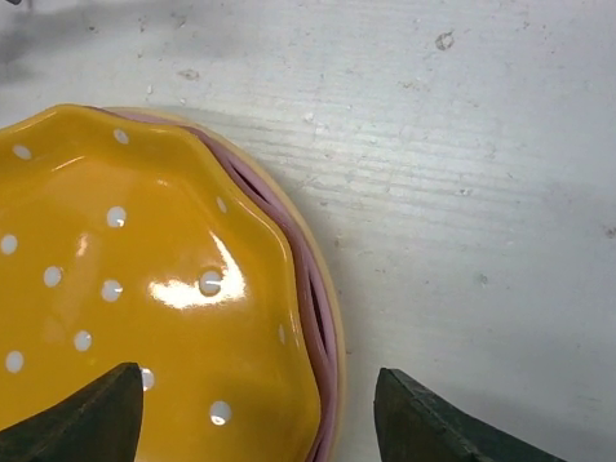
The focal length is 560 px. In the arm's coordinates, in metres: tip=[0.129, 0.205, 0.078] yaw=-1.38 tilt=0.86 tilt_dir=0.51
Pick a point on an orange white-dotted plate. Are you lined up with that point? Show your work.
Orange white-dotted plate: at (76, 256)
Spot straight below the gripper: (288, 360)
Offset right in the picture ≈ -0.084 m
Offset up in the picture ≈ 0.034 m
Picture right, in the arm's axes = (cos(yaw), sin(yaw)) = (cos(-1.38), sin(-1.38)) = (0.190, -0.982)
Picture up, in the arm's axes = (-sin(yaw), cos(yaw)) = (0.982, 0.190)
Move = offset right × picture right + offset up × picture up = -0.084 × (0.190, -0.982) + 0.034 × (0.982, 0.190) = (0.017, 0.089) m
Goal = tip + move = (0.129, 0.205) + (0.017, 0.089) = (0.146, 0.294) m
Length of the move = √(0.017² + 0.089²) = 0.091 m
Lined up (within 0.02 m)? 0.091 ≥ 0.02, so no
